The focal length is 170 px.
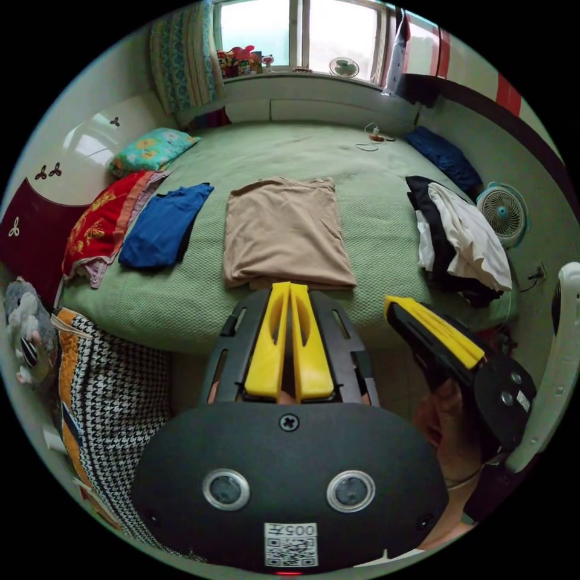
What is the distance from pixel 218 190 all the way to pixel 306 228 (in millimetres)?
408

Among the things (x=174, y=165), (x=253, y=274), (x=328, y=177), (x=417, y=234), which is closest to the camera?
(x=253, y=274)

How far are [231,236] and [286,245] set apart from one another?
16.5 cm

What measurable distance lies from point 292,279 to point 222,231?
0.920 feet

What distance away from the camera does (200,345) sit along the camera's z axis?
0.405 meters

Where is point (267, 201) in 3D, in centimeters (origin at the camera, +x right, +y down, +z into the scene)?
(-8.0, -29.6, 48.5)

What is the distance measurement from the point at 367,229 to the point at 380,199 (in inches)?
7.90

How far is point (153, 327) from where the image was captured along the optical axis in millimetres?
388

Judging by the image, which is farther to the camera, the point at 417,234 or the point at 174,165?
the point at 174,165

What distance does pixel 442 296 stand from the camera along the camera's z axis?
0.385 metres

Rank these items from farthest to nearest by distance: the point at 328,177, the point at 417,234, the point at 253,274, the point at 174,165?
the point at 174,165 > the point at 328,177 > the point at 417,234 > the point at 253,274

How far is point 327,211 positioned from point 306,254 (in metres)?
0.180

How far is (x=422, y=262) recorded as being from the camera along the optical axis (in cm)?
39.7

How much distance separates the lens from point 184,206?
1.588ft

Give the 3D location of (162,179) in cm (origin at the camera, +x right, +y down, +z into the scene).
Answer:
(-74.2, -65.7, 65.3)

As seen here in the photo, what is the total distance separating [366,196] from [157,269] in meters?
0.780

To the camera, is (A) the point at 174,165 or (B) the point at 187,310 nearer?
(B) the point at 187,310

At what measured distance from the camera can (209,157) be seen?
2.369 ft

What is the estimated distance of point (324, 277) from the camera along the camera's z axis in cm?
38.4

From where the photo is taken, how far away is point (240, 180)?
0.574m

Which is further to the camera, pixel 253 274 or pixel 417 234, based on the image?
pixel 417 234

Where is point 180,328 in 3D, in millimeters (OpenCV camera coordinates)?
(-301, 90, 388)

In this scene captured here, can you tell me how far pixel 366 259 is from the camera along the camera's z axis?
437 millimetres
